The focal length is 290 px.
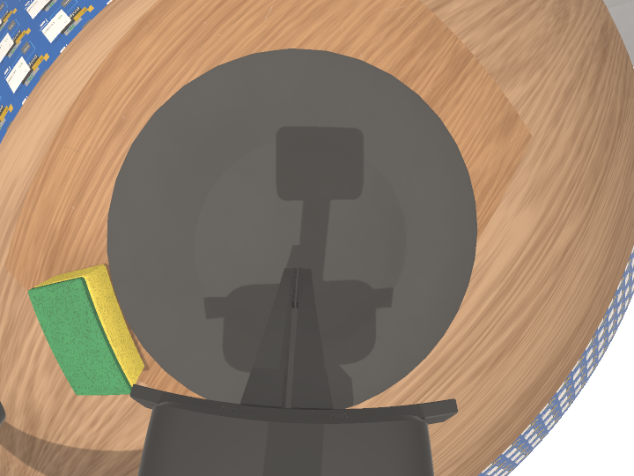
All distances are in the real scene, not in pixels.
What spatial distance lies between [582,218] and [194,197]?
0.469m

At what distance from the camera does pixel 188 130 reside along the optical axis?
0.505 ft

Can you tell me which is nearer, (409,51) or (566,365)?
(409,51)

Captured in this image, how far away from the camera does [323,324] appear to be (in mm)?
209

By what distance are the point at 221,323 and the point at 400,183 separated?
16.4cm

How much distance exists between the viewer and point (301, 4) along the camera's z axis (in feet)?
0.543

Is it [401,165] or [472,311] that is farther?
[472,311]

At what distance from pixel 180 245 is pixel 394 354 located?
0.184m

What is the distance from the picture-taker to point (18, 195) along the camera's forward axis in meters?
0.140

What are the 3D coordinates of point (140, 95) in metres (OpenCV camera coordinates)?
(-0.123, -0.099, 0.155)

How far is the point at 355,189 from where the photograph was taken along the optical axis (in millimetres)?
196

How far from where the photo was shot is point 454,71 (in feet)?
0.659

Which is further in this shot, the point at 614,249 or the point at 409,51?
the point at 614,249

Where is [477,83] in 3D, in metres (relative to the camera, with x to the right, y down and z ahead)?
(0.148, -0.143, 0.207)

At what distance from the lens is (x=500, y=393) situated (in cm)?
29.7

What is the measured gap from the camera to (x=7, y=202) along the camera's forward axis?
0.136 meters

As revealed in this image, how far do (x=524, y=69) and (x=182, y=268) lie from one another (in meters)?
0.384

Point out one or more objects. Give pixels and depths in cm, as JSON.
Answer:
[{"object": "sponge", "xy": [87, 331], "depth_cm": 13.8}, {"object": "plate", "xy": [291, 199], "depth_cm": 18.8}]
